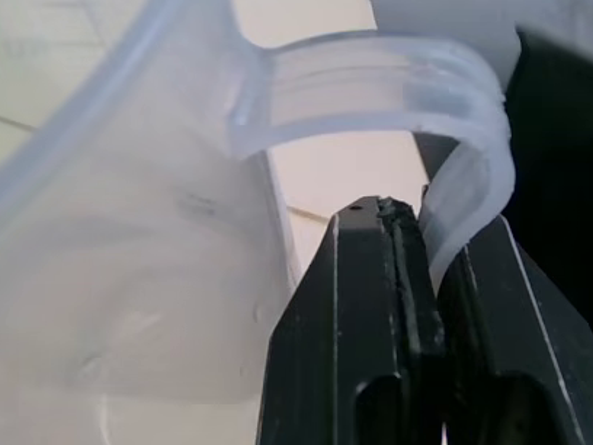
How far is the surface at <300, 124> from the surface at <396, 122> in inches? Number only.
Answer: 0.4
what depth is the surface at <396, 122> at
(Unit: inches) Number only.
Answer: 2.5
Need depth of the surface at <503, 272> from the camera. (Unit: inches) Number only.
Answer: 2.3
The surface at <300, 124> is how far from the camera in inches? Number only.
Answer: 2.6
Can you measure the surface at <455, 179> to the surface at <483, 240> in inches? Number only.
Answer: 0.3
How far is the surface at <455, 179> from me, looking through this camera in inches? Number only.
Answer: 2.6
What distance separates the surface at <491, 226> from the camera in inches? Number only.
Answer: 2.5
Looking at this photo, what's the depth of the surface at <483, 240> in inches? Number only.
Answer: 2.5
